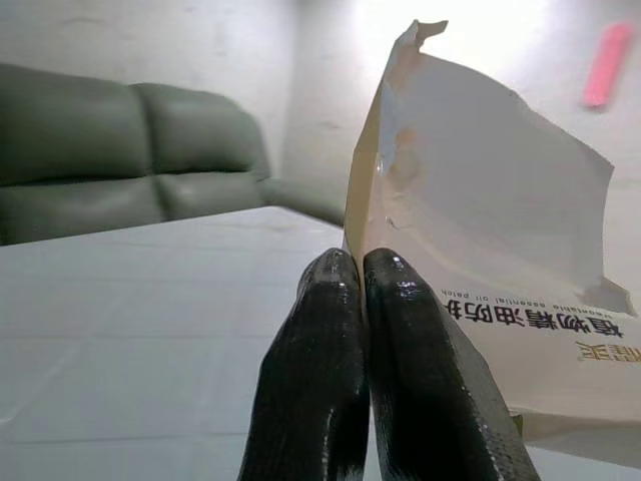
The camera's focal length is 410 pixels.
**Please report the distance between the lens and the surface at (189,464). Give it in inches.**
The depth is 8.6 inches.

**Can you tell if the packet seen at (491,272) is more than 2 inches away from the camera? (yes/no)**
Yes.

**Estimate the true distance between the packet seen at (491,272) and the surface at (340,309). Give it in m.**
It comes to 0.099 meters.

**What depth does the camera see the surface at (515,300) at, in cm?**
13.5 centimeters or so.

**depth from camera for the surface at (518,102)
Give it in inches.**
Somewhere near 6.8 inches.

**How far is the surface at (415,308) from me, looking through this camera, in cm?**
I'd say 6.9 centimeters.

